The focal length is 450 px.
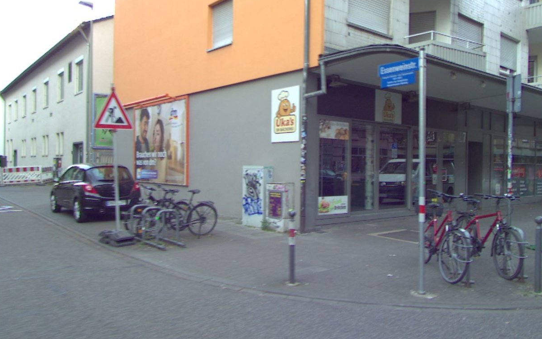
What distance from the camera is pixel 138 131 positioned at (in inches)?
631

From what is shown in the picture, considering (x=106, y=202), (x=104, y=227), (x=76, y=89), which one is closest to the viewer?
(x=104, y=227)

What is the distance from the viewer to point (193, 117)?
13279mm

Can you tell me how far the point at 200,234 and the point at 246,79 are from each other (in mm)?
4356

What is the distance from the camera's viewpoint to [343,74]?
10.7 m

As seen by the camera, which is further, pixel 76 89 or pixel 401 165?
pixel 76 89

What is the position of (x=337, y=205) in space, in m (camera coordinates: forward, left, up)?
(10.67, -1.53, -0.81)

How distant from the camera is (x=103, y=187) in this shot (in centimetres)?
1084

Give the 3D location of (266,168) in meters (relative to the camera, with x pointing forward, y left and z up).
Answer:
(10.54, 0.13, 0.03)

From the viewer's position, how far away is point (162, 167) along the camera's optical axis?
14627 mm

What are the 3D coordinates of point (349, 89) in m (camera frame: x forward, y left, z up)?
(10.89, -1.84, 1.83)

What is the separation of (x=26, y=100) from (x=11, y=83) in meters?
6.15

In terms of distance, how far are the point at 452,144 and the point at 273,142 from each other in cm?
699

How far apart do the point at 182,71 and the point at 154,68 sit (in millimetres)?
1928

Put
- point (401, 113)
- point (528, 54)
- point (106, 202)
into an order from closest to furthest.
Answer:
1. point (106, 202)
2. point (401, 113)
3. point (528, 54)

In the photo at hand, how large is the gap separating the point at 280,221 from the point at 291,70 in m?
3.32

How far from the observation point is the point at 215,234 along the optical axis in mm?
9146

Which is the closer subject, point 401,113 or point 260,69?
point 260,69

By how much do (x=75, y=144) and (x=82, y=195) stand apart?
53.6ft

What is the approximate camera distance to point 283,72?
10469mm

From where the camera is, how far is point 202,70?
12780mm

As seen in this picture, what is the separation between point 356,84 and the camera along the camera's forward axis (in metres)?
11.1

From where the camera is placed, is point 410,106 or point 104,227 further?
point 410,106
